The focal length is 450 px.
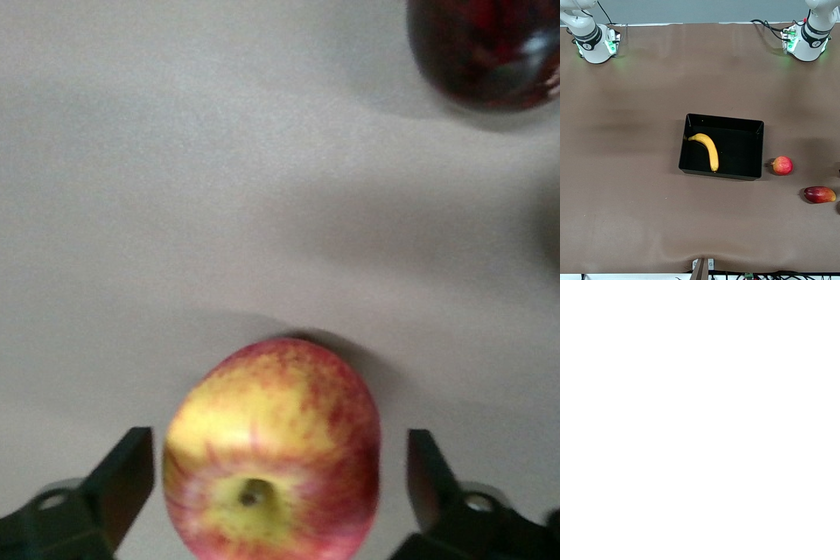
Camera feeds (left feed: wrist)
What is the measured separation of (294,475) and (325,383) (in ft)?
0.094

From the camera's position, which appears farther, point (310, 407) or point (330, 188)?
point (330, 188)

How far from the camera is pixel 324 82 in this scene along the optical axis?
161mm

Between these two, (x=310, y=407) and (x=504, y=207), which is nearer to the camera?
(x=310, y=407)

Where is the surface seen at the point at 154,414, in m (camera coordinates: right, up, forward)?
(-0.056, -0.061, 0.207)

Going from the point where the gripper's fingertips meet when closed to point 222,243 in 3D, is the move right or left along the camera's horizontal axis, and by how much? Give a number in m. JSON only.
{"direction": "left", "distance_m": 0.023}

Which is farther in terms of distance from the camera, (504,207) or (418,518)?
(504,207)

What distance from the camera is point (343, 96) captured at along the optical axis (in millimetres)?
161

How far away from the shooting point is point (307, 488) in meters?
0.123

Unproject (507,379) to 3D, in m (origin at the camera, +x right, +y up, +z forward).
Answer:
(0.086, -0.038, 0.166)

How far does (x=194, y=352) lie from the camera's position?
0.642 feet

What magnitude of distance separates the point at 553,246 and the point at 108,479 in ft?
0.522

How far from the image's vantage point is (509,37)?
10.4 cm

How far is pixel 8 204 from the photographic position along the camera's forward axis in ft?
0.665

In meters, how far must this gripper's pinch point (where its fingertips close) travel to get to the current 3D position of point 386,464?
0.051

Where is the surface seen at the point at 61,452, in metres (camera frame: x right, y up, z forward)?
(-0.106, -0.084, 0.224)

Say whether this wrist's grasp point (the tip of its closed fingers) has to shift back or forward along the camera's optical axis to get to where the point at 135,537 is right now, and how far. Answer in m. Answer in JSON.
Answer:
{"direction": "forward", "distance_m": 0.061}

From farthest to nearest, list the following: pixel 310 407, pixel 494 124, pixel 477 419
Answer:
pixel 477 419 → pixel 494 124 → pixel 310 407

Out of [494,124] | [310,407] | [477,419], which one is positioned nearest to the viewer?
[310,407]

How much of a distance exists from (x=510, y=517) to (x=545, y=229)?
3.89 inches

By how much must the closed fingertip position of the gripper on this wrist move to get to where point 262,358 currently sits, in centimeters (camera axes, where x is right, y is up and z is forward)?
(-0.6, 3.9, -1.7)

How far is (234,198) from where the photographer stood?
0.584 ft

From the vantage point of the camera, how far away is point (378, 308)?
0.567 feet

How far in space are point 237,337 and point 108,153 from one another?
3.58 inches

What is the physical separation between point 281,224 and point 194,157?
0.142ft

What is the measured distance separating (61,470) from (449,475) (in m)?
0.192

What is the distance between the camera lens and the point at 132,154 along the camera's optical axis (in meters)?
0.184
